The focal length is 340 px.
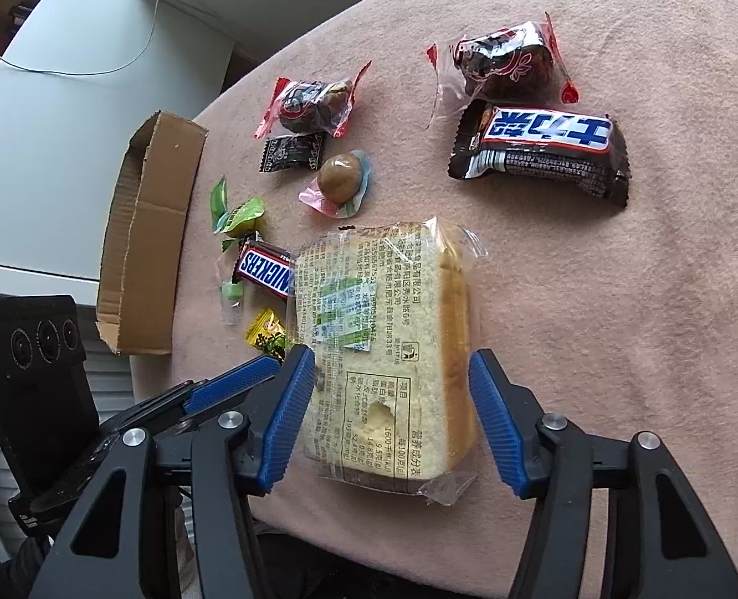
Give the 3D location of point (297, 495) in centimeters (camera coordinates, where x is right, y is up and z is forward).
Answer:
(-4.9, -13.2, 19.9)

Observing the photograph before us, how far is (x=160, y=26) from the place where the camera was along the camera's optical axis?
440 mm

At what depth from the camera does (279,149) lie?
21.4cm

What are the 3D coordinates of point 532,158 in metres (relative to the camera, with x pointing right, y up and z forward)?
(0.063, 0.054, 0.113)

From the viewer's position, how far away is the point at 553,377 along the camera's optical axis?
11.9 cm

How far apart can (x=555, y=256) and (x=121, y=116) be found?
0.674 metres

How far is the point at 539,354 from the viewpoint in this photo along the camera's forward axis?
0.123 meters

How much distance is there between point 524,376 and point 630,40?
173mm

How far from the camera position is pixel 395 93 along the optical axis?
17.2 centimetres

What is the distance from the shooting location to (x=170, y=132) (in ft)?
0.892

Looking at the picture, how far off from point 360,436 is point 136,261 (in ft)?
0.892

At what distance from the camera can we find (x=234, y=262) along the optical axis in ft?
0.768

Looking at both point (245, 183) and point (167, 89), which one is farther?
point (167, 89)

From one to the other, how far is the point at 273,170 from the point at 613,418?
24.1cm

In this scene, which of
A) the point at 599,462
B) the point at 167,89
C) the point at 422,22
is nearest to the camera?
the point at 599,462

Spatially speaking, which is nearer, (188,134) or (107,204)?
(188,134)

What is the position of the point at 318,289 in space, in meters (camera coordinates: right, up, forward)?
(-0.022, 0.004, 0.150)

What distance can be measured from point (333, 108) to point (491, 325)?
0.145m

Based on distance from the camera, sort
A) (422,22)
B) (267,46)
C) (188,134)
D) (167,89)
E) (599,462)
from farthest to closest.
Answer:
(267,46) > (167,89) > (188,134) > (422,22) > (599,462)

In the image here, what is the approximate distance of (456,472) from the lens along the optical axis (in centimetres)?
12.3

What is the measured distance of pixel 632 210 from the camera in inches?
4.01

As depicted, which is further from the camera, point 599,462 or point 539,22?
point 539,22

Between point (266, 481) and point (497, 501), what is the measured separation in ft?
0.372
